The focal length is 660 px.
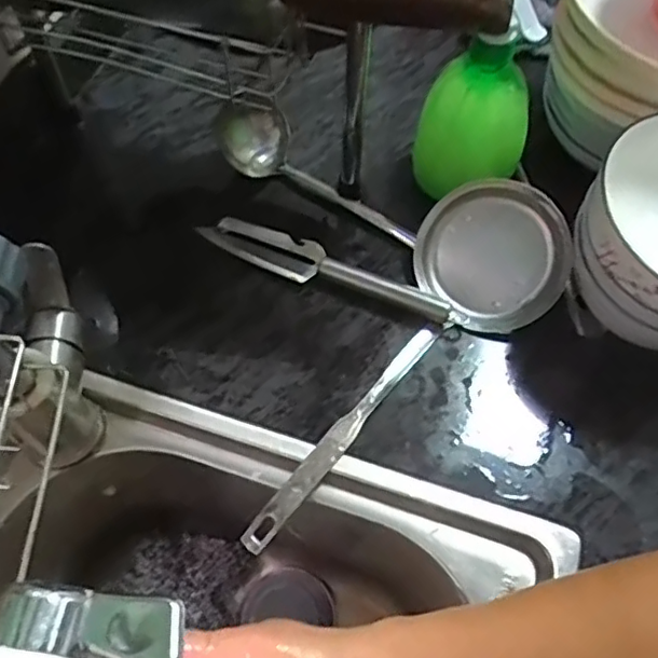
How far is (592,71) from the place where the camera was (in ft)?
1.630

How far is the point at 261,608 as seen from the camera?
21.79 inches

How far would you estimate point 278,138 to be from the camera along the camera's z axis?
0.570 m

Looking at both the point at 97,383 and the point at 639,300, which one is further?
the point at 97,383

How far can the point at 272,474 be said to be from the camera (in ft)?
1.500

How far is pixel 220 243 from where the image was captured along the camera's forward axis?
531 millimetres

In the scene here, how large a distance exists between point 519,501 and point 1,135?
1.655ft

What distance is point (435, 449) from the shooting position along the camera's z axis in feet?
1.492

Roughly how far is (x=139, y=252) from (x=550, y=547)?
0.401 meters

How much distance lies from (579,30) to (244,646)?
0.475 m

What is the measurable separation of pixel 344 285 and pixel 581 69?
247 millimetres

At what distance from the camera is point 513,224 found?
1.619 feet

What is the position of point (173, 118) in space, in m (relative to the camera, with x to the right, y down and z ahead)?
(-0.143, -0.193, 0.601)

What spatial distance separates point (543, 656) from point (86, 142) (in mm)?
537

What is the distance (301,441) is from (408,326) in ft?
0.398

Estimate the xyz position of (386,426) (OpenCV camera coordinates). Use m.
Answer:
(0.041, 0.069, 0.462)

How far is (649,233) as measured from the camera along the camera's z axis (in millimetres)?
494

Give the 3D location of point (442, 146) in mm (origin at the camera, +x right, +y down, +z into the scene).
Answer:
(90, -145, 519)

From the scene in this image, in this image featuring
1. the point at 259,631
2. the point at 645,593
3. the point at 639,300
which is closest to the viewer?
the point at 645,593

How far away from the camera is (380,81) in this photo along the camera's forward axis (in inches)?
24.45

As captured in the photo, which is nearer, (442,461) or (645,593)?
(645,593)

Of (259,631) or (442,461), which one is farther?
(442,461)

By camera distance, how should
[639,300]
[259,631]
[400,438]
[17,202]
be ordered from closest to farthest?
1. [259,631]
2. [639,300]
3. [400,438]
4. [17,202]
